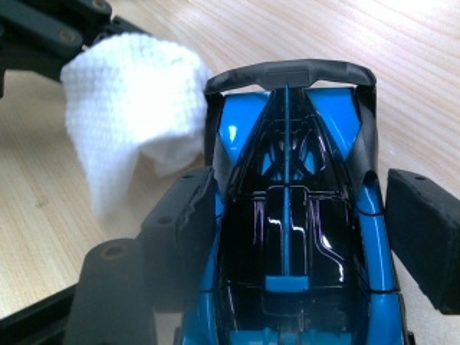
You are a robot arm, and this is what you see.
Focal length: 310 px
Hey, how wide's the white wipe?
0.05m
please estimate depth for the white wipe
0.11m
